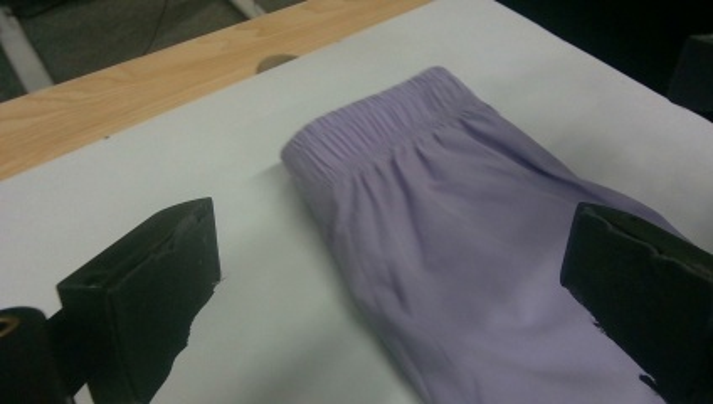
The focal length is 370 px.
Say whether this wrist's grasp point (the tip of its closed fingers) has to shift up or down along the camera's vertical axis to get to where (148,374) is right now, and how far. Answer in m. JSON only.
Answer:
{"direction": "down", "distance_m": 0.022}

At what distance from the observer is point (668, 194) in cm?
26.9

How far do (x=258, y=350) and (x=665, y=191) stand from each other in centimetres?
30.5

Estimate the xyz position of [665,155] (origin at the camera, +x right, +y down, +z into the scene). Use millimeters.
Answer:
(250, -38, 293)

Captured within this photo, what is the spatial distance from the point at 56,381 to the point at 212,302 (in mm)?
141

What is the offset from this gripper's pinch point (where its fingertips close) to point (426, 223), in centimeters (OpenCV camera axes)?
(3.1, 0.4, 9.9)

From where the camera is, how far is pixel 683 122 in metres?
0.32

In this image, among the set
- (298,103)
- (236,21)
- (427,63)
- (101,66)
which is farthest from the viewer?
(236,21)

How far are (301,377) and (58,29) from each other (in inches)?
63.42

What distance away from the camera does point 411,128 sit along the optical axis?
0.22 meters

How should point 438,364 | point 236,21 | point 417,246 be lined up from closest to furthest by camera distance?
1. point 438,364
2. point 417,246
3. point 236,21

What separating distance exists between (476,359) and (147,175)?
0.710ft

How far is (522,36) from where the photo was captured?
37.2 centimetres

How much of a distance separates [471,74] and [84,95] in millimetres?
319

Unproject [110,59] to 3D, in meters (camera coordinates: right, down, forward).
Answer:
(-0.812, -0.471, 1.193)

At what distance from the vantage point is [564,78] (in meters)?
0.34

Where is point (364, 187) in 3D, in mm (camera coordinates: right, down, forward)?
(4, -8, 205)

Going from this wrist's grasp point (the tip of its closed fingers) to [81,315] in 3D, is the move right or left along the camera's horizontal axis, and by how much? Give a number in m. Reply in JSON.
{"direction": "left", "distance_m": 0.050}

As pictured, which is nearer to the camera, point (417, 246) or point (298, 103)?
point (417, 246)

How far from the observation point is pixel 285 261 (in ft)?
0.67

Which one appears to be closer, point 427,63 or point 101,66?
point 427,63

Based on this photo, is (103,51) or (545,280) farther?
(103,51)

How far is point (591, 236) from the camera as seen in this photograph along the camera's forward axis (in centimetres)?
7.7

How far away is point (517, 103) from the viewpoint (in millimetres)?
309

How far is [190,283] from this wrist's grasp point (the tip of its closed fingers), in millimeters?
60

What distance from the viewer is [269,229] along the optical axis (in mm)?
213
